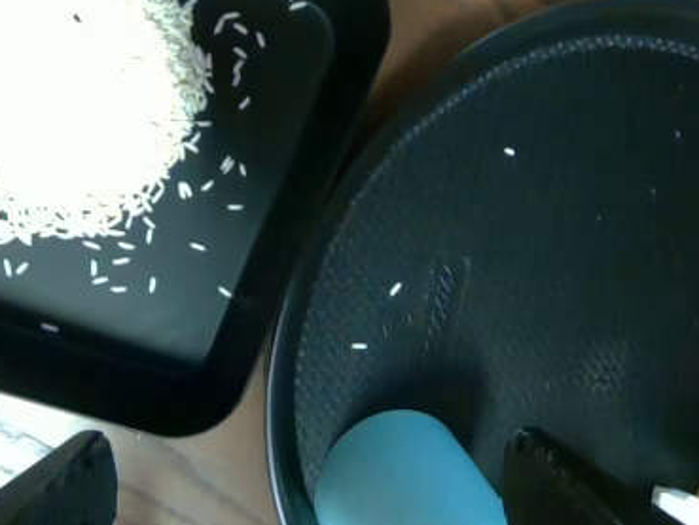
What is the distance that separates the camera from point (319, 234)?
25.9 cm

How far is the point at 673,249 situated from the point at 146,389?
26.6 centimetres

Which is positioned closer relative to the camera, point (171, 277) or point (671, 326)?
point (171, 277)

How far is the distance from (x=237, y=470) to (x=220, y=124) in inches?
6.03

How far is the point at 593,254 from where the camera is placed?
1.017 feet

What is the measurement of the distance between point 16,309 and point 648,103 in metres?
0.30

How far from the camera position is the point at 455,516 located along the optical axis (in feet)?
0.75

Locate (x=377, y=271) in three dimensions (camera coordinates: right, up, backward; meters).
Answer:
(0.012, -0.004, -0.276)

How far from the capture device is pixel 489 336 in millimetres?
301

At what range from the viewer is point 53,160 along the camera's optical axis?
227 millimetres

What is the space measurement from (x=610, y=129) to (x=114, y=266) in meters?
0.24

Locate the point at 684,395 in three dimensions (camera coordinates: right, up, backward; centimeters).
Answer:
(18.0, -7.1, -34.4)

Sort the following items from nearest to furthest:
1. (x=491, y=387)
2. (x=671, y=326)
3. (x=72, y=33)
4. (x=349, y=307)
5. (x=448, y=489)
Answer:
1. (x=72, y=33)
2. (x=448, y=489)
3. (x=349, y=307)
4. (x=491, y=387)
5. (x=671, y=326)

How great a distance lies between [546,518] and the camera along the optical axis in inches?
3.31

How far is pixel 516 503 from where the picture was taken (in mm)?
95

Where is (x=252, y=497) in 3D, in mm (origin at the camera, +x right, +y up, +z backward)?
(-45, -107, -282)

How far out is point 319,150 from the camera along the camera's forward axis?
0.802ft

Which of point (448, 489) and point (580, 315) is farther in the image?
point (580, 315)

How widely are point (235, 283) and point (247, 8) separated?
0.11m

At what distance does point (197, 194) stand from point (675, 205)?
23.7 centimetres

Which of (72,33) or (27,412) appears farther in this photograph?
(27,412)

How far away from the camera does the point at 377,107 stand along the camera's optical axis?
10.49 inches

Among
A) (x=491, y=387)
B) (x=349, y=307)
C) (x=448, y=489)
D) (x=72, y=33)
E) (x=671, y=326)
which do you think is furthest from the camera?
(x=671, y=326)
